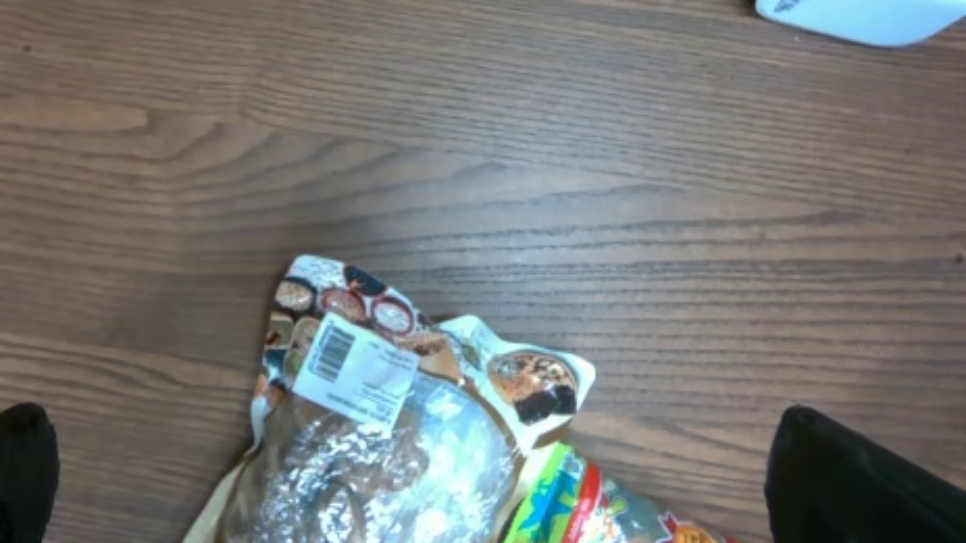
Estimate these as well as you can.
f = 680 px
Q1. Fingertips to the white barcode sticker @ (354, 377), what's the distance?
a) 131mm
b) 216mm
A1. b)

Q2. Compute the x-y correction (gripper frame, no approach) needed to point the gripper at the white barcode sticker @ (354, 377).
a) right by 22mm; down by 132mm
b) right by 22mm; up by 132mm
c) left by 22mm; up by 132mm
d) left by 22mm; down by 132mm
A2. d)

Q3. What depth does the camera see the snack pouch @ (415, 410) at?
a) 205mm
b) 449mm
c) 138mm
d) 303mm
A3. d)

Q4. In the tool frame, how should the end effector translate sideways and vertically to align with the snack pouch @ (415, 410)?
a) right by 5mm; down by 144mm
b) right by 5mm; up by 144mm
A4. a)

